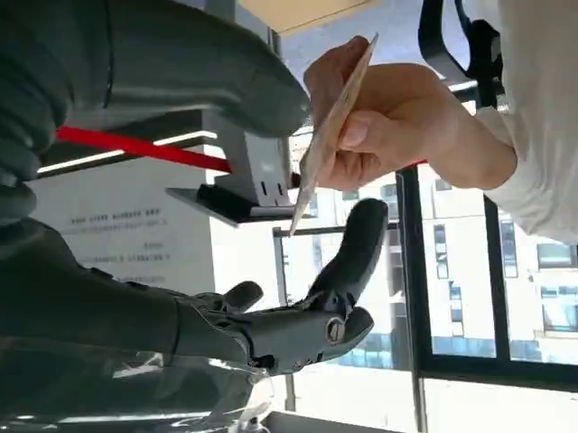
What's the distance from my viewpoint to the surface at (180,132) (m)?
3.28
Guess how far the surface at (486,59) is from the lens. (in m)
1.06
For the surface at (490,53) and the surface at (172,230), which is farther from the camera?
surface at (172,230)
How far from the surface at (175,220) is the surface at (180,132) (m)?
0.74
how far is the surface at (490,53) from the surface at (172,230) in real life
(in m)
2.79
